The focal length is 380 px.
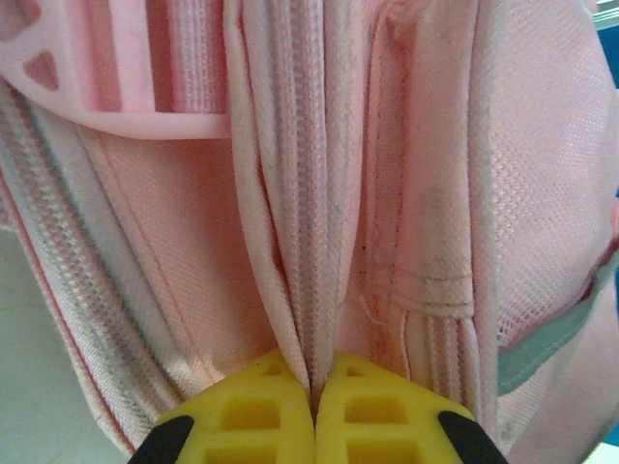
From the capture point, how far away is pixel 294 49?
0.204 feet

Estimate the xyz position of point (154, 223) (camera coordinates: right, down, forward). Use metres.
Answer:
(-0.031, -0.001, 0.076)

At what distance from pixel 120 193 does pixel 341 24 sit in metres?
0.051

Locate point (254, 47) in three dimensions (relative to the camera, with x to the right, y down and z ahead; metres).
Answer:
(-0.009, -0.030, 0.062)

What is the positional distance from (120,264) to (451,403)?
0.224 feet

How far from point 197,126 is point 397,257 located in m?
0.050

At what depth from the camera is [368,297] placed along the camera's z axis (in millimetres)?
90

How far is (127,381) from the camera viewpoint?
8.2cm

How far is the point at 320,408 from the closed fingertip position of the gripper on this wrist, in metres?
0.028

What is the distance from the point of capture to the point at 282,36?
0.061m

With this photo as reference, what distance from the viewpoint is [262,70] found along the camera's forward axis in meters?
0.063

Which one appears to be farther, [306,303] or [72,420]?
[72,420]

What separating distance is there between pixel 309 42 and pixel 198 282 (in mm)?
53

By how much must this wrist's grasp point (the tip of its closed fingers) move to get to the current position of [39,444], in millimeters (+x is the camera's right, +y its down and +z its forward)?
(-69, 19, 0)

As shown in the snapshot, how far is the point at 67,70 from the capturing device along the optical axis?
0.202 feet

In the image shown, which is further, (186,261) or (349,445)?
(186,261)

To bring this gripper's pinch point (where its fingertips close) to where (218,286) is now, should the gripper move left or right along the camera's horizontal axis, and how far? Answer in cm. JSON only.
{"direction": "left", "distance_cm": 2.2}

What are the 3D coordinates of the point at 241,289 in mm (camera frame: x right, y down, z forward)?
(-16, 13, 86)

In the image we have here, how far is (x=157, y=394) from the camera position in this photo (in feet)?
0.275

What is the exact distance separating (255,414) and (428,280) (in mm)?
43

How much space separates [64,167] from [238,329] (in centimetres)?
4.8

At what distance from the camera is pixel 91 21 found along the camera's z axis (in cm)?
6.1

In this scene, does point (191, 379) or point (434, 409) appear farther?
point (191, 379)

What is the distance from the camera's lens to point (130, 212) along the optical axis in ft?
0.241
